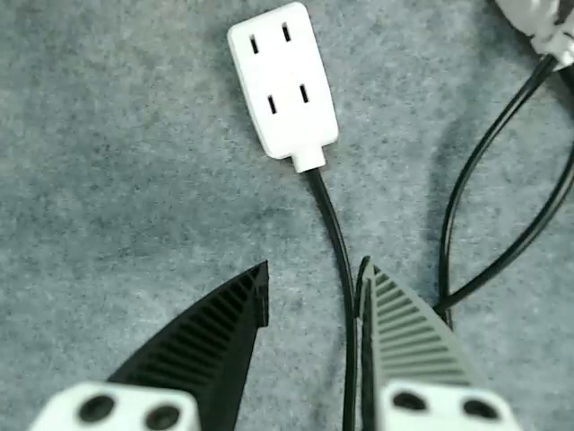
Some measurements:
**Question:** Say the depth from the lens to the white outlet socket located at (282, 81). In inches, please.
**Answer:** 5.5 in

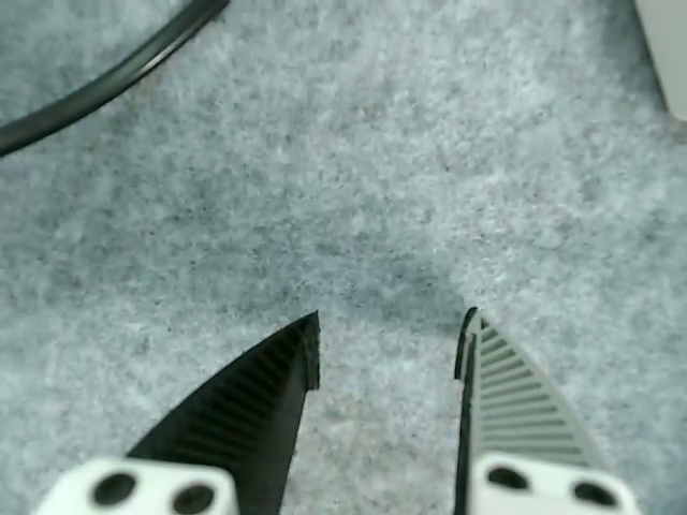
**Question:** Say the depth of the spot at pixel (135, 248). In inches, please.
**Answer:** 4.8 in

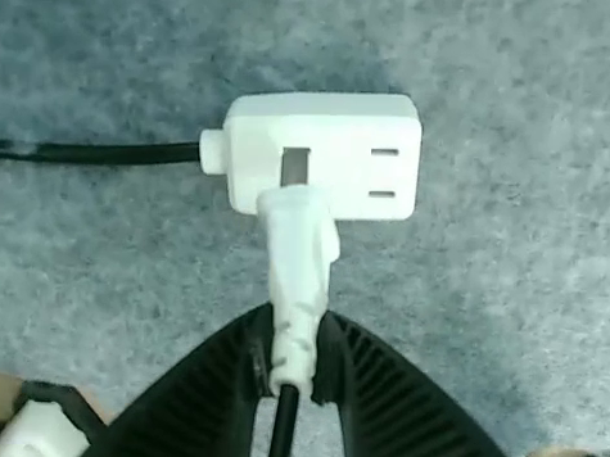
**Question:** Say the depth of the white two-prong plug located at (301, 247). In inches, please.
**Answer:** 5.1 in

